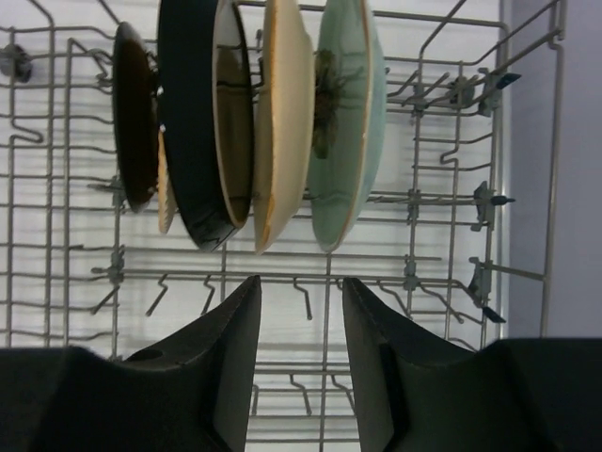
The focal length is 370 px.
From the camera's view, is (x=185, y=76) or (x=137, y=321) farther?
(x=137, y=321)

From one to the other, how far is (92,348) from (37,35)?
339 millimetres

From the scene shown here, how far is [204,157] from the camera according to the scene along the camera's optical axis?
0.195 m

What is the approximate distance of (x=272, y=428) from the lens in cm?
41.1

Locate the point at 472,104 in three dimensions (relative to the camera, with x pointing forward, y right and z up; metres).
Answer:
(0.390, 0.178, 0.131)

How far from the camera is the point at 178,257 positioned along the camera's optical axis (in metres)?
0.397

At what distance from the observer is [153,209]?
15.39 inches

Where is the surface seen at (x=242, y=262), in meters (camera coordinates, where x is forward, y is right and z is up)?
(0.401, -0.068, -0.037)

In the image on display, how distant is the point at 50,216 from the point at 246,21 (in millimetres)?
299

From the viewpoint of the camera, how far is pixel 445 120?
0.419 m

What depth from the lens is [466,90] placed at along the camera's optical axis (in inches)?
15.58

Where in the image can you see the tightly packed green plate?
[350,123]

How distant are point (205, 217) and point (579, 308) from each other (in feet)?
1.253

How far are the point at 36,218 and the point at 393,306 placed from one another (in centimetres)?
40.1

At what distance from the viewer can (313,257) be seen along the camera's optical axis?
0.408m

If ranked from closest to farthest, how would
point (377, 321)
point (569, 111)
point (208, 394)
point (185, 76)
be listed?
point (208, 394)
point (377, 321)
point (185, 76)
point (569, 111)

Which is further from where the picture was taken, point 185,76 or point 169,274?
point 169,274

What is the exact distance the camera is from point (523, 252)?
425 millimetres
